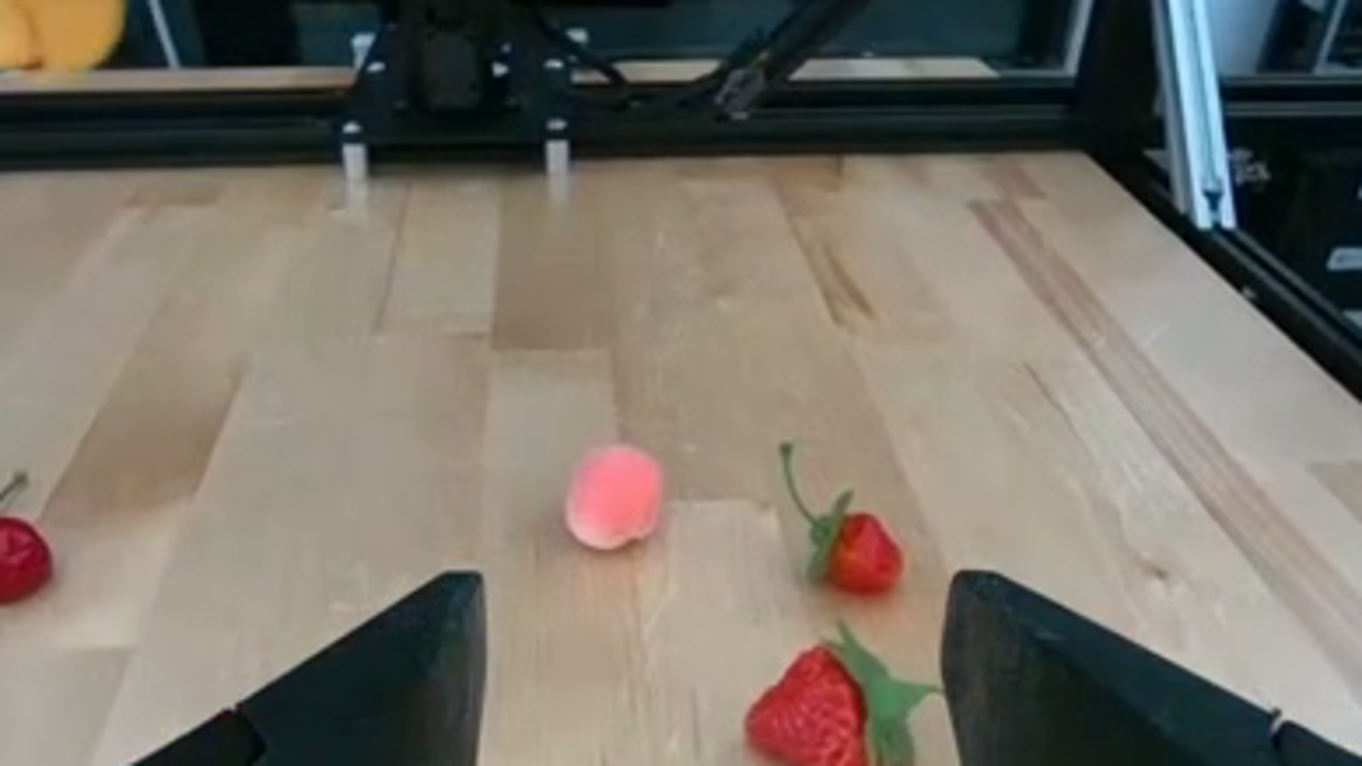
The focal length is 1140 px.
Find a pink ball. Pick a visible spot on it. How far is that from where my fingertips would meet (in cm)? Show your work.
Where the fingertips would meet: at (725, 629), depth ≈ 11.0 cm
Pink ball: at (614, 505), depth ≈ 34.1 cm
Forward = object depth − fingertip depth = 34.1 − 11.0 = 23.1 cm
Right of the fingertips ≈ -1.2 cm
Down from the fingertips ≈ 0.3 cm
Total distance = √(forward² + right² + down²) = √(23.1² + (-1.2)² + 0.3²) = 23.1 cm
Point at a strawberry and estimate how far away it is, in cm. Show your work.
Pixel: (831, 715)
Opposite edges: (782, 675), (909, 762)
Size in pixels = √((909 − 782)² + (762 − 675)²) = 154 px
True size ≈ 3.7 cm
Distance = focal length × true size / size in pixels = 1140 × 3.7 / 154 = 27.4 cm
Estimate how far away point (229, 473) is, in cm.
38.0
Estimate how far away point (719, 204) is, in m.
0.569
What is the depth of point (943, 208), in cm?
56.9
